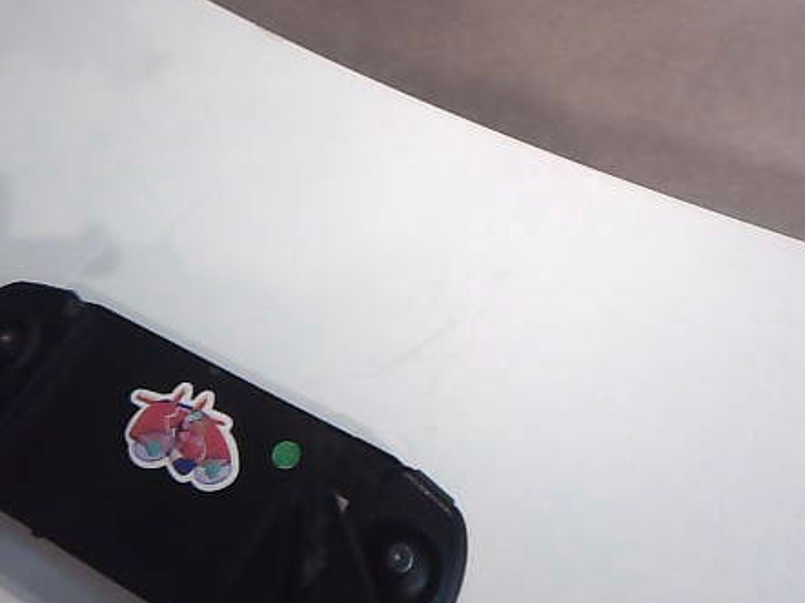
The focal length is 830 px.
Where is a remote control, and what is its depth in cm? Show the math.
Pixel: (144, 483)
Opposite edges: (124, 586), (195, 354)
Span in the image = √((195 - 124)² + (586 - 354)²) = 243 px
Actual span ≈ 8.3 cm
Distance = focal length · actual span / span in the image = 830 · 8.3 / 243 = 28.3 cm
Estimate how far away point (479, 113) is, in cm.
137.5
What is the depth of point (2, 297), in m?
0.33
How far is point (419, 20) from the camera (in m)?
1.50
